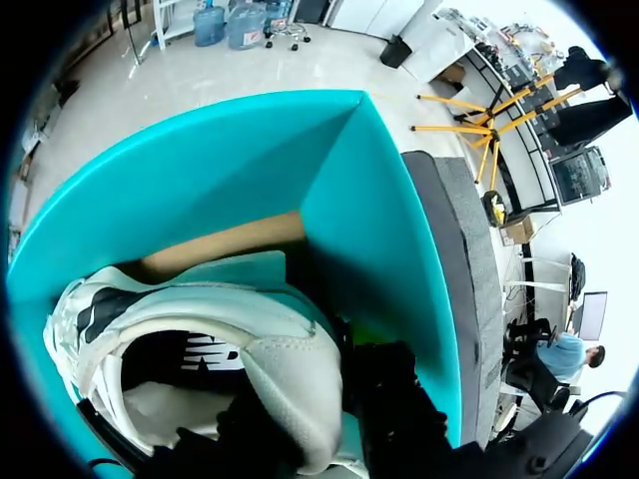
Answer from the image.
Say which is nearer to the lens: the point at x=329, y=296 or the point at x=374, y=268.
The point at x=374, y=268 is closest.

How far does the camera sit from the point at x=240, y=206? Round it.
That's 5 inches.

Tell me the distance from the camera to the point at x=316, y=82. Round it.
It's about 44 inches away.

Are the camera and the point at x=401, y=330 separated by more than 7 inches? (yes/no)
no

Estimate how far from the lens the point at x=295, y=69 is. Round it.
43 inches, roughly.

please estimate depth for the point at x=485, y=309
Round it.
The point at x=485, y=309 sits about 11 inches away.

